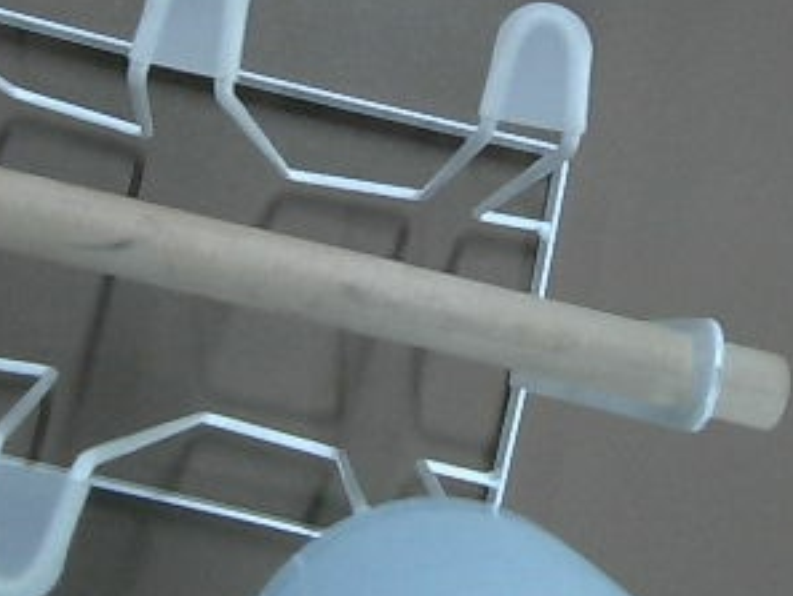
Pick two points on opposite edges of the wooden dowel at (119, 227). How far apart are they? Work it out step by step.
Physical span ≈ 1.3 cm
Edges: (109, 270), (127, 197)
Span in the image = sqrt((127 - 109)^2 + (270 - 197)^2) = 75 px
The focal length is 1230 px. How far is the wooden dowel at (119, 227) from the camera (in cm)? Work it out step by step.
Distance from the camera = focal length * physical span / span in the image = 1230 * 1.3 / 75 = 21.3 cm
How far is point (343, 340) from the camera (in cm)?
38.0
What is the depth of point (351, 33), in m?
0.40
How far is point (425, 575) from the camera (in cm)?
16.3
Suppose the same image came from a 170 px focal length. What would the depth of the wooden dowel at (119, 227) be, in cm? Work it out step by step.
Distance from the camera = focal length * physical span / span in the image = 170 * 1.3 / 75 = 2.9 cm
